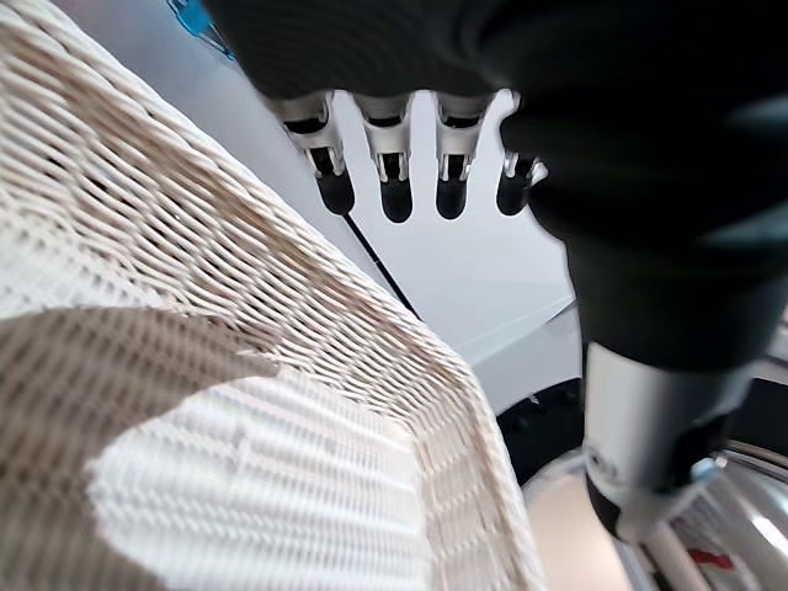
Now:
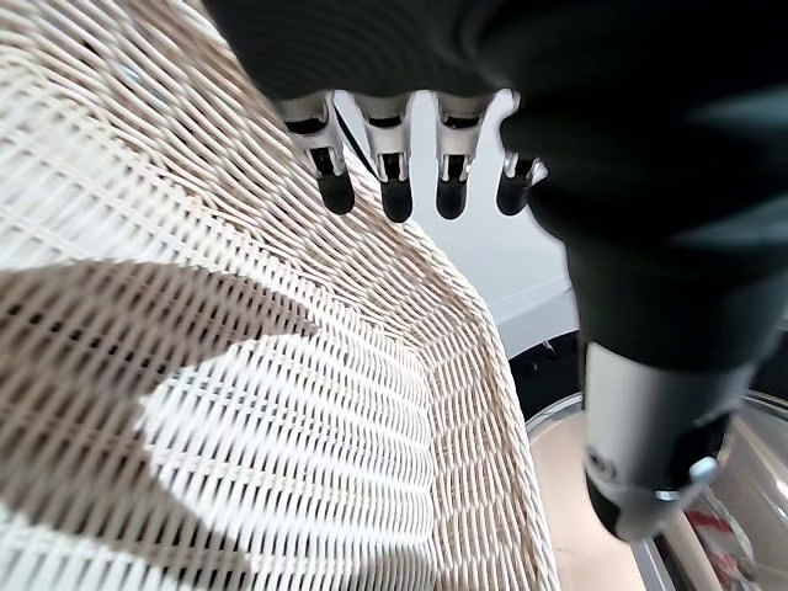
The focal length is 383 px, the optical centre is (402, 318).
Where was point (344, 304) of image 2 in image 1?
[324, 383]
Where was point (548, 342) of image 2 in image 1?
[534, 396]
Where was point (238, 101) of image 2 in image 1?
[210, 204]
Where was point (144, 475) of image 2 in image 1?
out of view
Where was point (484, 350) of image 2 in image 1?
[472, 416]
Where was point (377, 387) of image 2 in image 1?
[364, 470]
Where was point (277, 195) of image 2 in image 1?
[253, 286]
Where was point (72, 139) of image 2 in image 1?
[35, 256]
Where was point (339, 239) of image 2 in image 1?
[318, 321]
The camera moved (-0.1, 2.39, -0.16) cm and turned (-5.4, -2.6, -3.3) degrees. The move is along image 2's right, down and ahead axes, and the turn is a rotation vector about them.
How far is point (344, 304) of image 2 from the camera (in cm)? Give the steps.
In image 1: (324, 383)
Lens distortion: small
Corrected for the turn = (324, 383) rotated by (5.4, 2.6, 3.3) degrees = (340, 342)
Disparity in y = 342 − 304 = 38 px
Pixels from centre = 342 − 318 = 24 px
Depth = (focal length × move down − pixels from centre × move ahead) / disparity = (383 × 2.39 − 24 × (-0.16)) / 38 = (915.37 − (-3.84)) / 38 = 919.21 / 38 = 24.2 cm
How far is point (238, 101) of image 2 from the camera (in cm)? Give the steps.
In image 1: (210, 204)
Lens distortion: small
Corrected for the turn = (210, 204) rotated by (5.4, 2.6, 3.3) degrees = (233, 156)
Disparity in y = 156 − 101 = 55 px
Pixels from centre = 156 − 318 = -162 px
Depth = (focal length × move down − pixels from centre × move ahead) / disparity = (383 × 2.39 − (-162) × (-0.16)) / 55 = (915.37 − 25.92) / 55 = 889.45 / 55 = 16.2 cm
